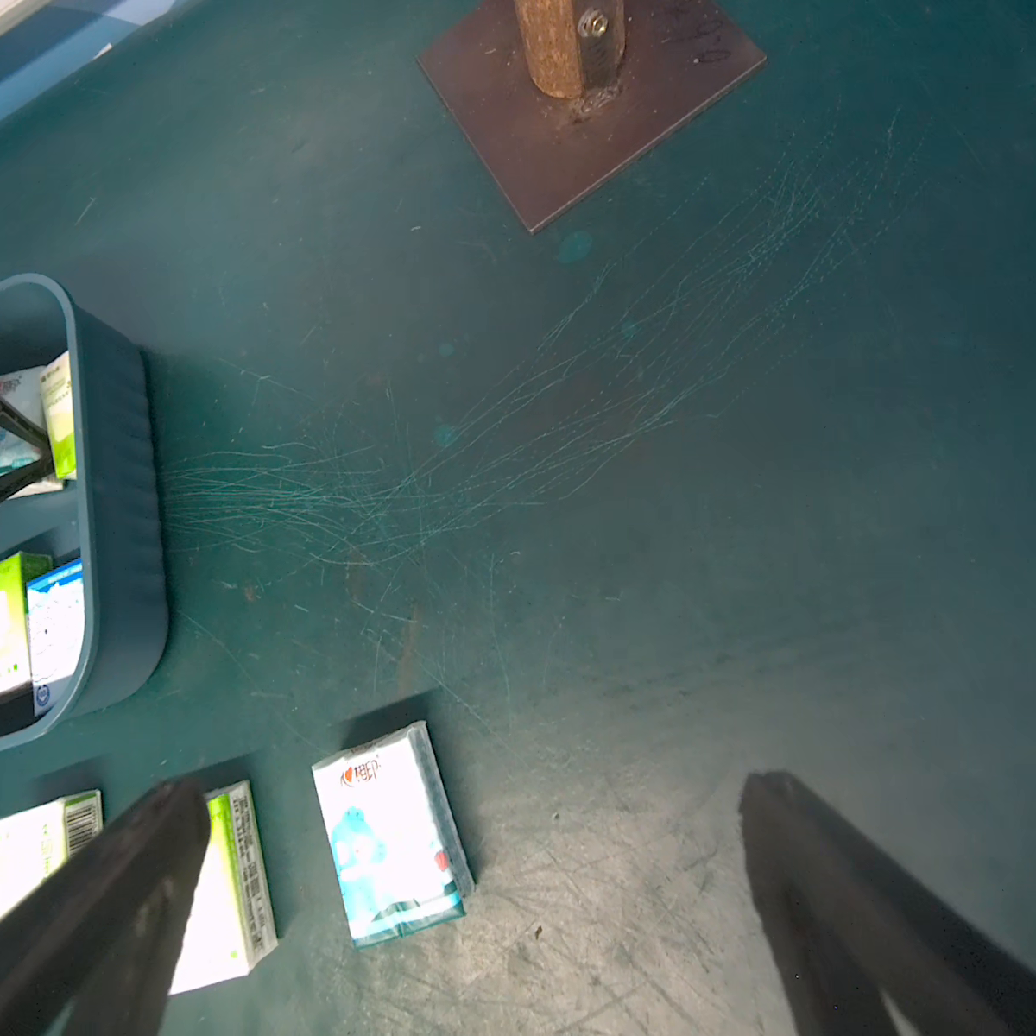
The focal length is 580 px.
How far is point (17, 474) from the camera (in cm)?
34.4
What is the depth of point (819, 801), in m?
0.083
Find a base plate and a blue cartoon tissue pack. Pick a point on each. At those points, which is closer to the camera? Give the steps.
Base plate: at (550, 145), depth ≈ 33.3 cm
Blue cartoon tissue pack: at (401, 861), depth ≈ 25.9 cm
Depths: 25.9 < 33.3
Answer: blue cartoon tissue pack
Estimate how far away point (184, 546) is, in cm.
35.5
